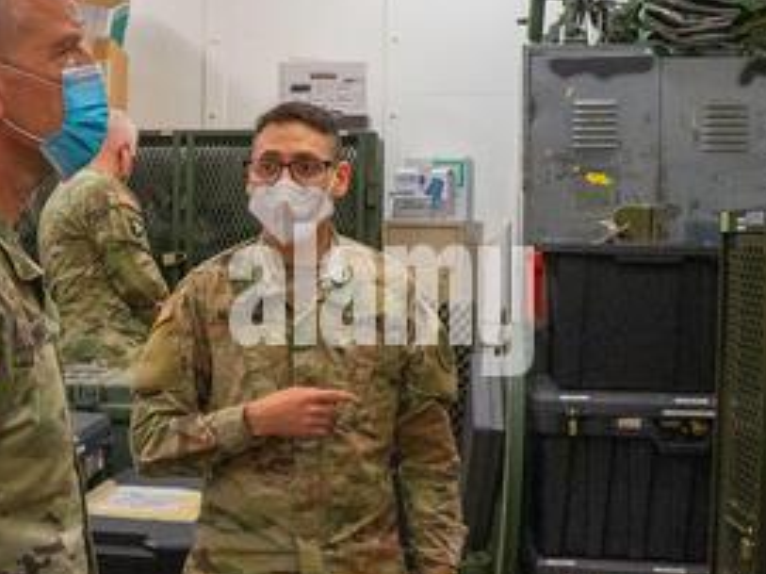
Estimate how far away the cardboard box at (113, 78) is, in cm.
451.6
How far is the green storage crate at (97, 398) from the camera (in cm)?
305.5
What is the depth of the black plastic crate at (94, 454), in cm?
270.3
